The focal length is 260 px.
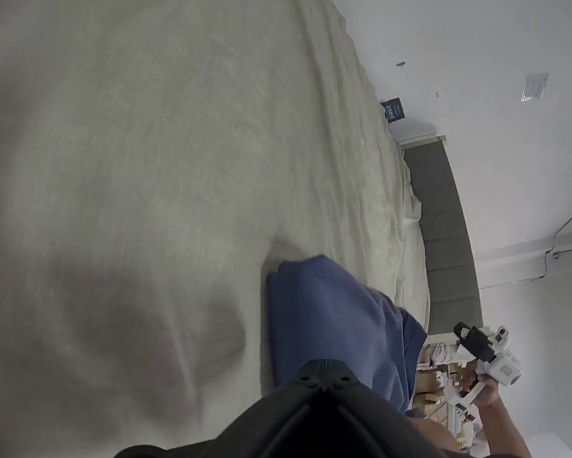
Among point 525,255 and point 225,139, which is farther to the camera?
point 525,255

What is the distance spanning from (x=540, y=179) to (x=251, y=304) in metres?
2.98

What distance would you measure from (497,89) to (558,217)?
332.1 centimetres

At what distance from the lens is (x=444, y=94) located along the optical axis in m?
1.15

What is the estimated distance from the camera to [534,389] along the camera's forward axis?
3.04 metres

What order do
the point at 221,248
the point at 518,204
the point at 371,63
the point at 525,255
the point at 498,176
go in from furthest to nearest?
the point at 525,255
the point at 518,204
the point at 498,176
the point at 371,63
the point at 221,248

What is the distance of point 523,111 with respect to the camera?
109.2 cm

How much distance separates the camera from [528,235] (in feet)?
10.82

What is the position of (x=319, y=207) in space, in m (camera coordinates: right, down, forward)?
(0.030, -0.019, 0.238)

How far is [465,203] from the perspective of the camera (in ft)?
7.70

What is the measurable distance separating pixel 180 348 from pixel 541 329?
6578 millimetres

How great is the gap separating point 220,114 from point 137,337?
0.12 m

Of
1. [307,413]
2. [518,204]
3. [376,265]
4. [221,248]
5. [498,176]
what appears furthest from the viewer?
[518,204]

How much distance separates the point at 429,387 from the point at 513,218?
3442 millimetres

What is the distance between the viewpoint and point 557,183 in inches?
67.77

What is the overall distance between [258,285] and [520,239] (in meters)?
5.36

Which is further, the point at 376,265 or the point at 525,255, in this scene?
the point at 525,255

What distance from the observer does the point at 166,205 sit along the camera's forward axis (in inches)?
4.05

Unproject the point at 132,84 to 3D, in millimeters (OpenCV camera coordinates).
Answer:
(-67, -61, 90)

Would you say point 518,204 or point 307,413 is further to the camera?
point 518,204

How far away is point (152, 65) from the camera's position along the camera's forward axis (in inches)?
3.92

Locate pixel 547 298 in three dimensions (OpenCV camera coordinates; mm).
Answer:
(5496, 1382, 3550)

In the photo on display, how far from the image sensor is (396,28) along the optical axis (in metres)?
0.85
